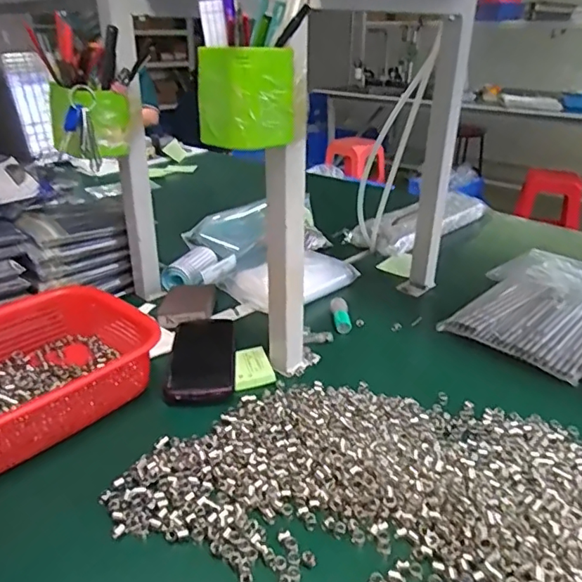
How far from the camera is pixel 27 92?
1745 millimetres

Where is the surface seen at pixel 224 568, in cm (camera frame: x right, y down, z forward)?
(-5.1, 21.4, 40.4)

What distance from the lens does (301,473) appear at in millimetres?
480

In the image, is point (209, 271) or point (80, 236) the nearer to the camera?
point (80, 236)

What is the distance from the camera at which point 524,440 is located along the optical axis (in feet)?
1.755

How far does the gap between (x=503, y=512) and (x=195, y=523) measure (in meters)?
0.255

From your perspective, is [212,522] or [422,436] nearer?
[212,522]

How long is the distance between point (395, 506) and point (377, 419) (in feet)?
0.360

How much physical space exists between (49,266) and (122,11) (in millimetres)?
350

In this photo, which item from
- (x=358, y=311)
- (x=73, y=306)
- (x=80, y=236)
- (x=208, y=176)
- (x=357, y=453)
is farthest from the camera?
(x=208, y=176)

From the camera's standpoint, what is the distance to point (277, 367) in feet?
2.104

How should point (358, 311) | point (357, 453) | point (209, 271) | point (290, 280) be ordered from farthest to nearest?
point (358, 311) > point (209, 271) > point (290, 280) > point (357, 453)

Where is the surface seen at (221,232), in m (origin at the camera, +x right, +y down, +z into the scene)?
(-0.135, -0.113, 1.012)

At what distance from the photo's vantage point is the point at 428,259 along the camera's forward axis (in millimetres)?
850

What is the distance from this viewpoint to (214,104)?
18.24 inches

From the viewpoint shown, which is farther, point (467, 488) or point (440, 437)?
point (440, 437)

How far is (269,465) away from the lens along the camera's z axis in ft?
1.598

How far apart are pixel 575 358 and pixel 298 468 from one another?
40.2 centimetres

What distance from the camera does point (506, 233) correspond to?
1182mm

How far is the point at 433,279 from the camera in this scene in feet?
2.849

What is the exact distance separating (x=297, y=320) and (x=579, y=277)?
0.519 m

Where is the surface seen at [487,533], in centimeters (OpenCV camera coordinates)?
(15.5, 19.2, 41.4)

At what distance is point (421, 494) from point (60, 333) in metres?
0.493
